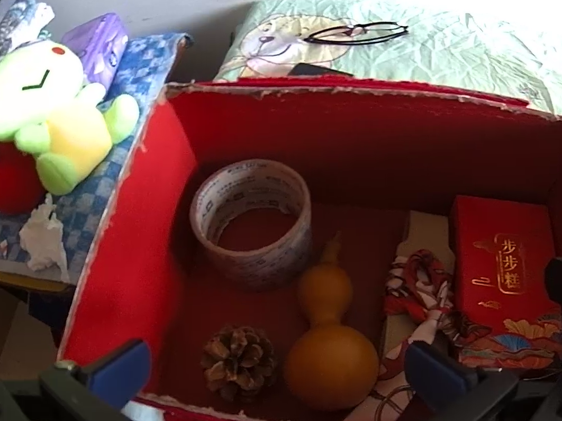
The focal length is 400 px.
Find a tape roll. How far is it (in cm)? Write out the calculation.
Pixel: (256, 183)
Edges: (249, 160), (252, 289)
Size in pixels = √((252 - 249)² + (289 - 160)²) = 129 px
True size ≈ 9.4 cm
Distance = focal length × true size / size in pixels = 400 × 9.4 / 129 = 29.1 cm
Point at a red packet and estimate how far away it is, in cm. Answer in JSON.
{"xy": [502, 240], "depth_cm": 25.1}
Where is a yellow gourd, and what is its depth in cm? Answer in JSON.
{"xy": [332, 364], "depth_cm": 21.7}
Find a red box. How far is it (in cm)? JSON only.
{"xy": [376, 152], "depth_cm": 26.1}
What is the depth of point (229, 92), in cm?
23.1
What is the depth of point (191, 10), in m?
0.564
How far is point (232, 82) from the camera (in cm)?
23.3
